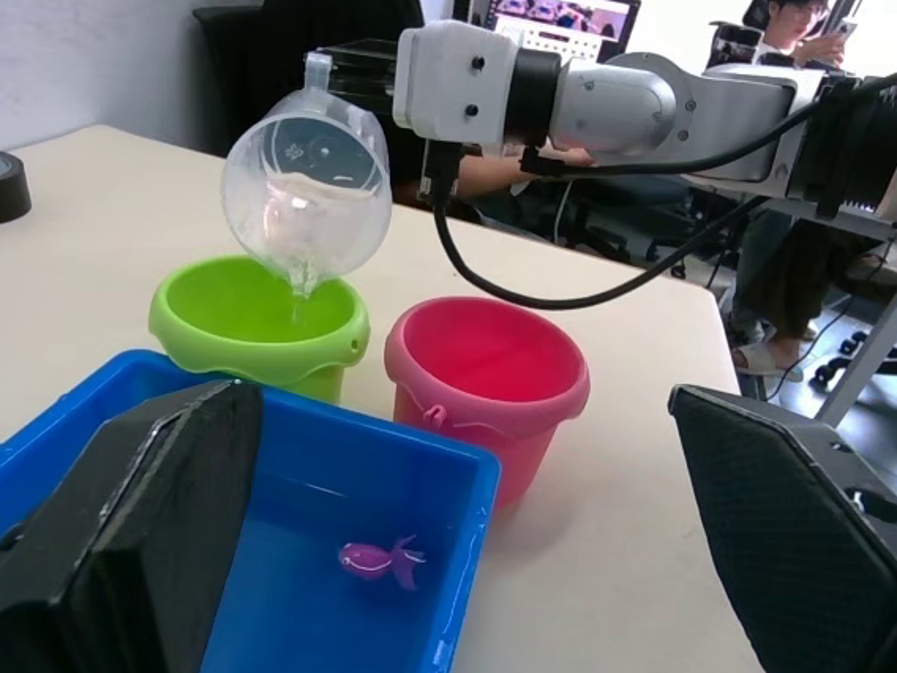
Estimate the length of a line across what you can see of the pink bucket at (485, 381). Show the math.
Real size ≈ 11.2 cm
Endpoints: (410, 308), (551, 444)
Apparent size = √((551 - 410)² + (444 - 308)²) = 196 px
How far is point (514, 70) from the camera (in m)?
0.289
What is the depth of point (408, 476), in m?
0.304
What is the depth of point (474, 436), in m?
0.319
